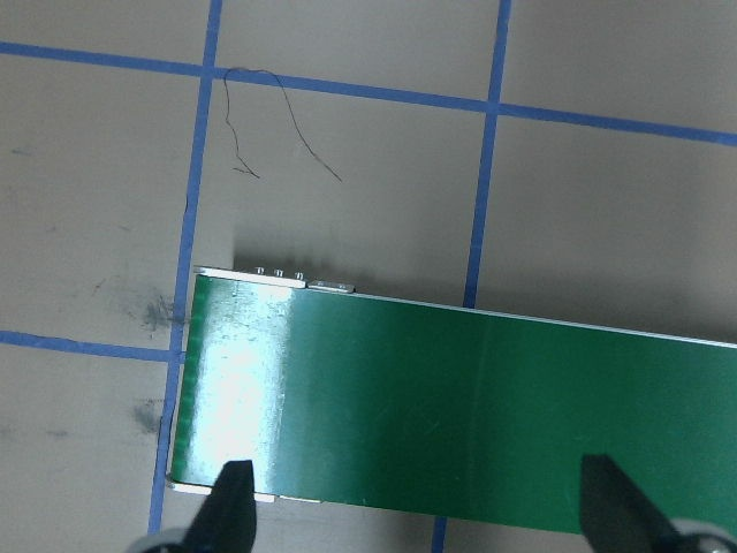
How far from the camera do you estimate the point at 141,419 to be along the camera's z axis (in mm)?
451

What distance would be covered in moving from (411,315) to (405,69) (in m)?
0.213

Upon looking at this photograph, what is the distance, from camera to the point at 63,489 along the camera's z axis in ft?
1.480

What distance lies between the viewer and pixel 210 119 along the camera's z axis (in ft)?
1.472

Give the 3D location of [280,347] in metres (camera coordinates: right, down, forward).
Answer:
(-0.068, 0.053, 0.384)

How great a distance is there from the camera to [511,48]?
0.452 meters

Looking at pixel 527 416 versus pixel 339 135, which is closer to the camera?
pixel 527 416

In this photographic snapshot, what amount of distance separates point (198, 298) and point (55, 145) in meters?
0.201

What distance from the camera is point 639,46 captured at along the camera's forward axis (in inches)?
17.87

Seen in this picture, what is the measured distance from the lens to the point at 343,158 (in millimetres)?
451

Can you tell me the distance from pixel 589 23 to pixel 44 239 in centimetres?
49.7

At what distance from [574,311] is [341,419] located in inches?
8.64

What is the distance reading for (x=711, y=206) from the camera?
0.456 meters

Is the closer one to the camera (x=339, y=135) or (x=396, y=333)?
(x=396, y=333)

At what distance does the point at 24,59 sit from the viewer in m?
0.446

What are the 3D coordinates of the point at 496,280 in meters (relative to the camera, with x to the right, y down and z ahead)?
(0.104, 0.006, 0.454)

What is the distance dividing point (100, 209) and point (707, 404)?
1.650ft

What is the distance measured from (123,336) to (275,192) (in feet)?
0.581

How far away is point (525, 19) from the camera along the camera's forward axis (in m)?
0.452

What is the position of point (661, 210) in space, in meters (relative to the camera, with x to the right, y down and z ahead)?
(0.246, -0.054, 0.456)

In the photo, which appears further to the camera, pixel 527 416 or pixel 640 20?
pixel 640 20
